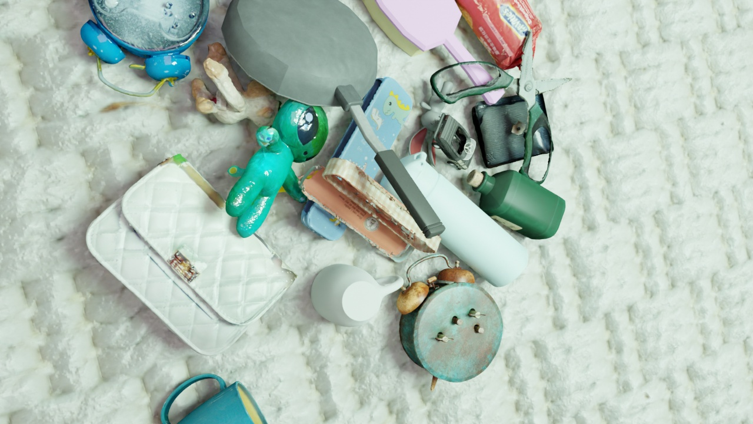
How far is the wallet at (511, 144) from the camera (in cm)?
73.6
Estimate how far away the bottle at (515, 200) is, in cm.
71.1
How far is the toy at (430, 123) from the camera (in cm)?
69.5
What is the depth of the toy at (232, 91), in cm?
59.5
